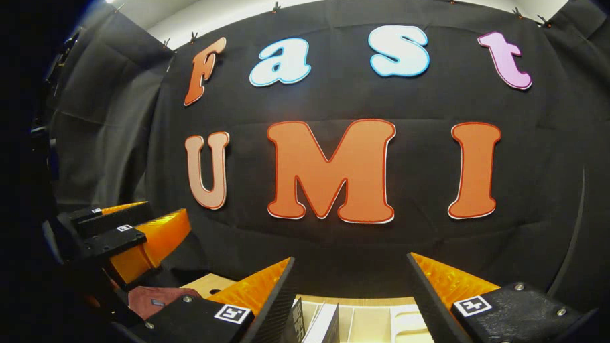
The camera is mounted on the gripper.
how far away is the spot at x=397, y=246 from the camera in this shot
approx. 50.1 centimeters
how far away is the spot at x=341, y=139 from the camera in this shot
approx. 51.2 centimeters
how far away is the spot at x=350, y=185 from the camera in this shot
approx. 51.2 centimeters
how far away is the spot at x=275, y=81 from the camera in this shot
approx. 61.8 centimeters
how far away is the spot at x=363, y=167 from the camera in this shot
approx. 49.7 centimeters
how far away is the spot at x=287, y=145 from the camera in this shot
approx. 56.5 centimeters
